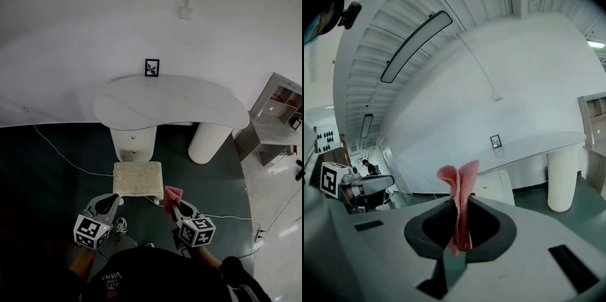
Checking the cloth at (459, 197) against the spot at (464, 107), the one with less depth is the cloth at (459, 197).
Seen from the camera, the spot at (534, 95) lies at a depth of 673 mm.
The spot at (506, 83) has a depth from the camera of 786 mm.
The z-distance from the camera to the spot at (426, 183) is 1951 mm.
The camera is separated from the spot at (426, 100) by 1362 mm.
